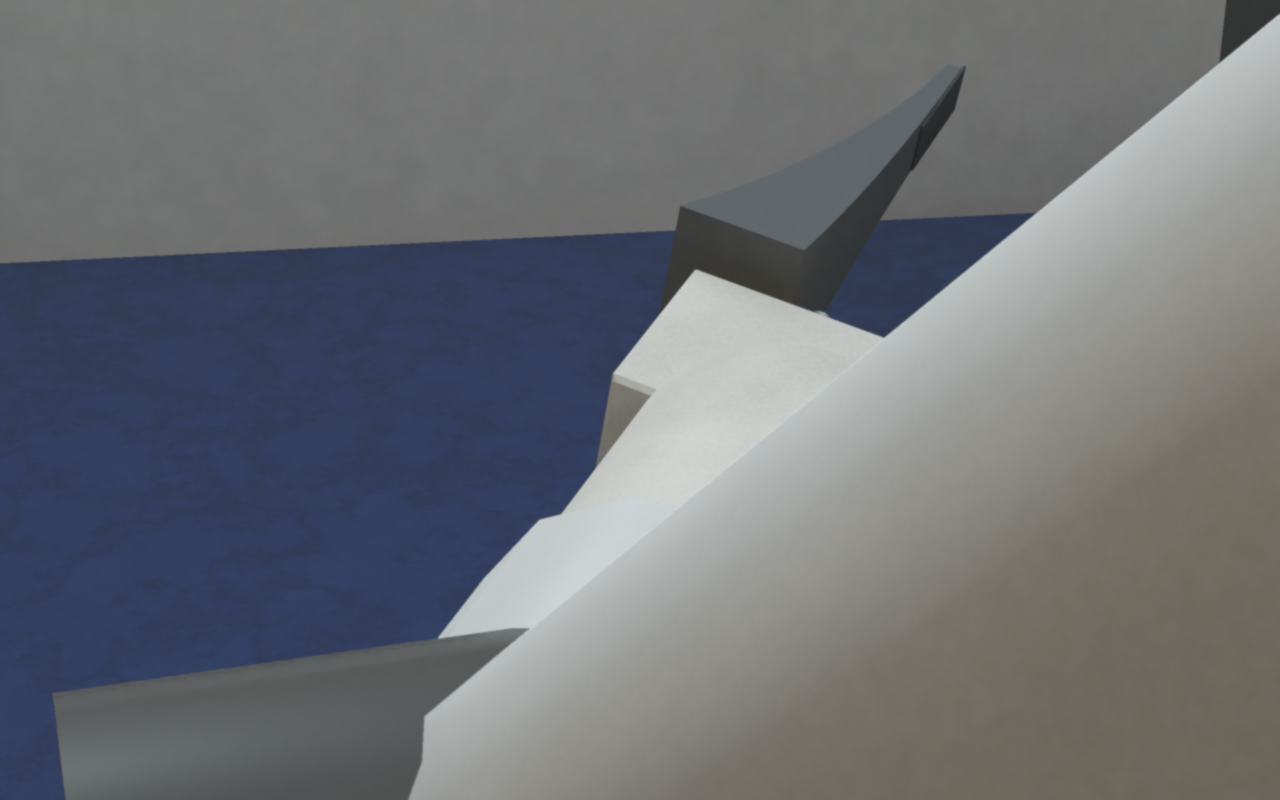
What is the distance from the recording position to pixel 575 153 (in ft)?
10.43

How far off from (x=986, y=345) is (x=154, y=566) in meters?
2.22

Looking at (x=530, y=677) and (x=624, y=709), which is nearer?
(x=624, y=709)

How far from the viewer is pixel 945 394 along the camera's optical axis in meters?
0.23

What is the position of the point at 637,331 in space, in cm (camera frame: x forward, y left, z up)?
(292.7, 0.3, 8.5)

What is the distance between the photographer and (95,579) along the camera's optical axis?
235.5 cm

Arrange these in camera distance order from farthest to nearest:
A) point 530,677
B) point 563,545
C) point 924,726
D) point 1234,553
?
1. point 563,545
2. point 530,677
3. point 924,726
4. point 1234,553

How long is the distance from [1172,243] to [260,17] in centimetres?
292.0

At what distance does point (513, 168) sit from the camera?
317.5cm

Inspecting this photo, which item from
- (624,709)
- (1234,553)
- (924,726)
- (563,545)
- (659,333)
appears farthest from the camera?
(659,333)

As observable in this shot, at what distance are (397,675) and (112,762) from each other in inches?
1.57

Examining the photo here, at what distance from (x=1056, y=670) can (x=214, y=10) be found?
291.7cm

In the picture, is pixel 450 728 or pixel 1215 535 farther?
pixel 450 728

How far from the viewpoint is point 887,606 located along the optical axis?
0.23 metres

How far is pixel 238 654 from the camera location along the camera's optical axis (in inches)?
87.63

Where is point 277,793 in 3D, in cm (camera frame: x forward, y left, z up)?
(29.2, 4.5, -4.9)

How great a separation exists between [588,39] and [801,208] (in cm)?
266.5

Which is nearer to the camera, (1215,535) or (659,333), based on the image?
(1215,535)

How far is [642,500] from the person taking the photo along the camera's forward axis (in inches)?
14.54

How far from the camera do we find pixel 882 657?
9.01 inches

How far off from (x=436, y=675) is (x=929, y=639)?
10.8cm

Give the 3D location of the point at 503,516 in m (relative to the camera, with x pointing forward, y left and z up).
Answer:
(2.481, 0.143, -0.122)

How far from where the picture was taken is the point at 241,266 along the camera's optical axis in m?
3.12
